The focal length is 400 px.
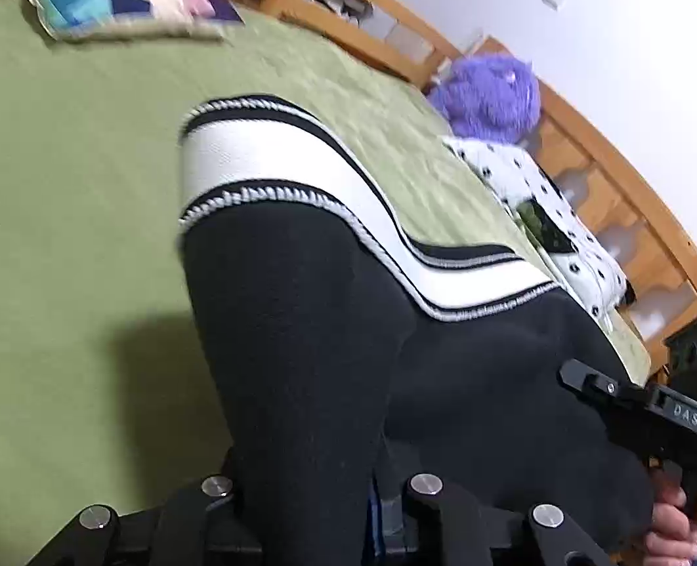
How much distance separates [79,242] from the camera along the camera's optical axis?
204 millimetres

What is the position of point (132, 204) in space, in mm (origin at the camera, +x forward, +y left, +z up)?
(252, 150, 57)

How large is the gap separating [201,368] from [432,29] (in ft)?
4.513

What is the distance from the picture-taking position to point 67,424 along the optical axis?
0.456 feet

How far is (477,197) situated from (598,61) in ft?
3.215

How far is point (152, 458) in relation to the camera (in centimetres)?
15.6

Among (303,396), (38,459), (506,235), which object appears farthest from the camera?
(506,235)

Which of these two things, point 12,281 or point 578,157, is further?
point 578,157

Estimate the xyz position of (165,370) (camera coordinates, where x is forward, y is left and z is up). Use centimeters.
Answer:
(19.0, 9.4, -4.5)

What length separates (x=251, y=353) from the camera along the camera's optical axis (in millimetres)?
91

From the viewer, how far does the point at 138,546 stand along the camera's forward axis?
0.059 m

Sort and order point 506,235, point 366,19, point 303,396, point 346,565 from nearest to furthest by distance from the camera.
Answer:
point 346,565, point 303,396, point 506,235, point 366,19

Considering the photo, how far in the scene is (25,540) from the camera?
94mm

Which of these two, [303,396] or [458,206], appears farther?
[458,206]

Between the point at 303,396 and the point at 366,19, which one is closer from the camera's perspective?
the point at 303,396

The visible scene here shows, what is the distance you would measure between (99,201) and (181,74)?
286 millimetres

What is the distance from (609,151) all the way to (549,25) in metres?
0.617

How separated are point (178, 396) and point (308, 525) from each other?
142mm

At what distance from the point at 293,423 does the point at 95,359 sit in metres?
0.142

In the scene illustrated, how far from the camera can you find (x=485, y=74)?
1211 mm

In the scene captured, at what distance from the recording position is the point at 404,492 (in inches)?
3.05

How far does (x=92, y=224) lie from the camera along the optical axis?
0.219 m

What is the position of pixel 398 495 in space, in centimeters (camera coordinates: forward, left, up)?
(7.8, -1.1, -4.5)
